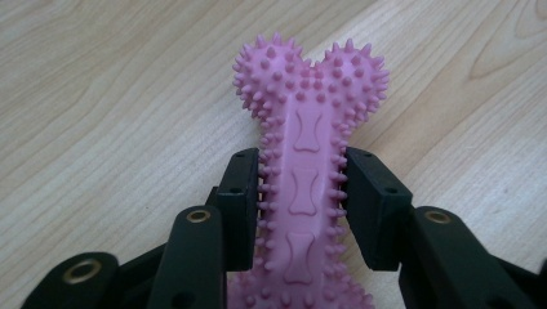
deeper of the point at (18,131) and the point at (290,133): The point at (18,131).
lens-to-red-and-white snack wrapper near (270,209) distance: Not in view.
the wooden tabletop near (97,116) z-depth: 145 mm.
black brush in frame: No.
deeper object, the pink spiked rubber bone toy near (308,160) vs the point at (465,83): The point at (465,83).
